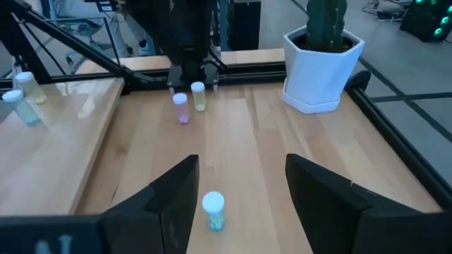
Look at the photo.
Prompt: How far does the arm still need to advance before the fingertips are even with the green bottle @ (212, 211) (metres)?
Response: around 0.123 metres

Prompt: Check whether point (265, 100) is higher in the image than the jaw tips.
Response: yes

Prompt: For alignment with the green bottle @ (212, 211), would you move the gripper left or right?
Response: left

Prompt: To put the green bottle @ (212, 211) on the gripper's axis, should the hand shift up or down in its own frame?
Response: down

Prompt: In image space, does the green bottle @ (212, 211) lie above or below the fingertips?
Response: below

